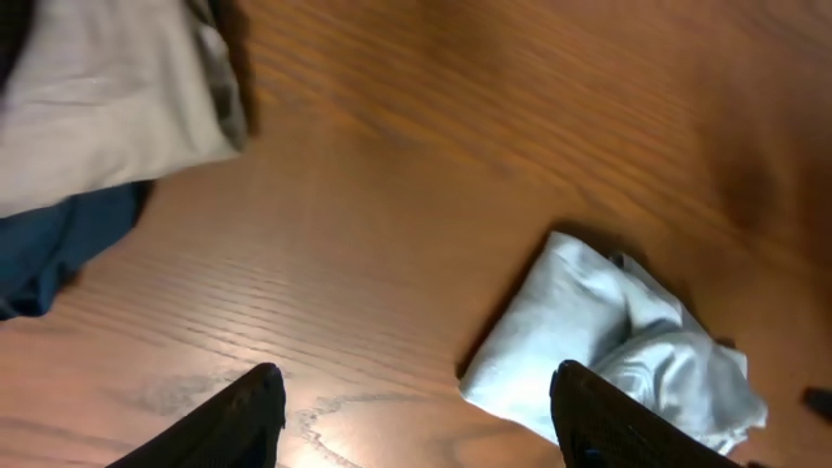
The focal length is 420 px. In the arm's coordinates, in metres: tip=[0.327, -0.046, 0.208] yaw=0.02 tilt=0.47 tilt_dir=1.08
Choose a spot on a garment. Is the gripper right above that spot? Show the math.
Garment: at (53, 238)
Where the gripper would land: (345, 265)
Gap right in the image: about -0.163 m
Gap up in the image: about 0.022 m
Image right, in the arm's axes = (cos(yaw), sin(yaw)) = (cos(0.02), sin(0.02)) = (1.000, 0.020)
Image up, in the arm's axes = (-sin(yaw), cos(yaw)) = (-0.020, 1.000)
Move = gap right * image right + gap up * image up = -0.163 * (1.000, 0.020) + 0.022 * (-0.020, 1.000) = (-0.163, 0.019) m
Target = tip + move = (0.327, -0.046) + (-0.163, 0.019) = (0.164, -0.027) m
Length of the move = sqrt((-0.163)^2 + 0.019^2) = 0.164 m
Lined up (within 0.02 m)? 0.164 >= 0.02, so no
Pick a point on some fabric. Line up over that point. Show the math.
Fabric: at (593, 313)
Where the gripper would land: (345, 265)
Gap right in the image: about 0.170 m
Gap up in the image: about -0.031 m
Image right, in the arm's axes = (cos(yaw), sin(yaw)) = (cos(0.02), sin(0.02)) = (1.000, 0.020)
Image up, in the arm's axes = (-sin(yaw), cos(yaw)) = (-0.020, 1.000)
Move = gap right * image right + gap up * image up = 0.170 * (1.000, 0.020) + (-0.031) * (-0.020, 1.000) = (0.171, -0.028) m
Target = tip + move = (0.327, -0.046) + (0.171, -0.028) = (0.498, -0.074) m
Length of the move = sqrt(0.171^2 + (-0.028)^2) = 0.173 m
Lined up to begin with (within 0.02 m)? 0.173 >= 0.02, so no
